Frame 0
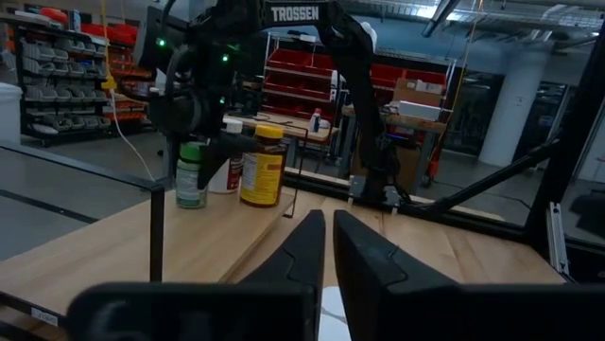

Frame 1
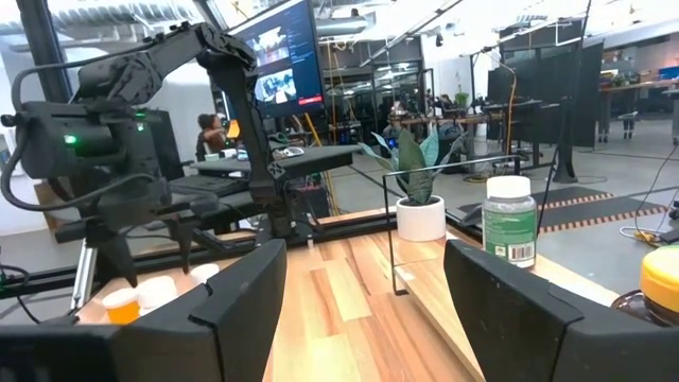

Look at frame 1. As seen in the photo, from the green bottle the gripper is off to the left.
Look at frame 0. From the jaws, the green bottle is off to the left as seen in the photo.
